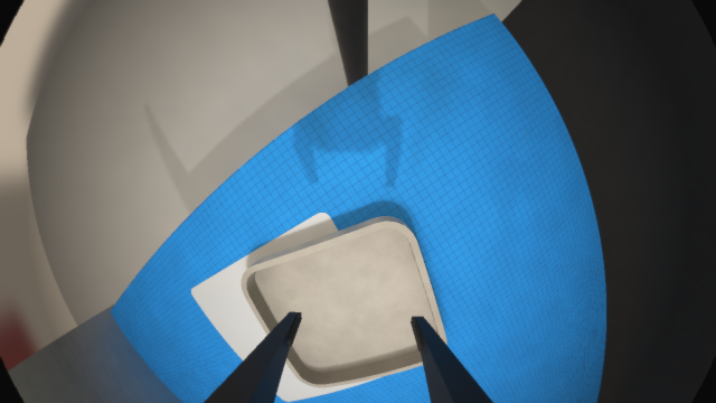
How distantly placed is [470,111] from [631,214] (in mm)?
405

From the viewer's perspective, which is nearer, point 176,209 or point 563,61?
point 563,61

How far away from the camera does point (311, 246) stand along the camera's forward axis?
9.94 inches

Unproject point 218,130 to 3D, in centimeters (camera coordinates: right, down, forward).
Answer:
(-69.6, -35.5, 103.8)

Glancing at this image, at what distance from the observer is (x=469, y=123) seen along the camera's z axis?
0.26 metres

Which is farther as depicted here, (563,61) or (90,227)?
(90,227)

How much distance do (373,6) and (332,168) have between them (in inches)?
45.30

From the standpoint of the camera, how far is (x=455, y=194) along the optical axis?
0.886ft

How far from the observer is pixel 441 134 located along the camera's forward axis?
0.26 metres

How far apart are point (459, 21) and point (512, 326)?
1309mm

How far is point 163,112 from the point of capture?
3.391ft

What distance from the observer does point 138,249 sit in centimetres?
115.2

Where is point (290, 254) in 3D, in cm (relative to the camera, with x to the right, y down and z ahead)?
(-7.4, 5.8, 25.5)

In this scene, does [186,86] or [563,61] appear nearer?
[563,61]

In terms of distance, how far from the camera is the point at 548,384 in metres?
0.31

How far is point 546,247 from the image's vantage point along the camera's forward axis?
27.4 centimetres

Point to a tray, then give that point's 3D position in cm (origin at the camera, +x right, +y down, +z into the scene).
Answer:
(347, 301), at (-1.3, 12.6, 28.8)

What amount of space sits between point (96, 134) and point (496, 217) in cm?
246.7
